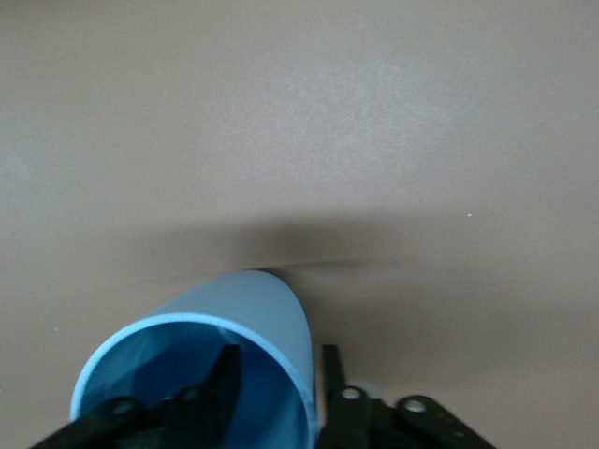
The estimated depth of the spot at (353, 426) from the camera is 96mm.
From the lens, the spot at (388, 72) is about 196mm away.
The distance from the spot at (149, 345) to the spot at (353, 426) is 99mm.
A string stretched from the spot at (444, 247) to the spot at (388, 72) would measure 102mm.
The spot at (562, 36) is more remote from the camera than the spot at (149, 345) by 34mm.
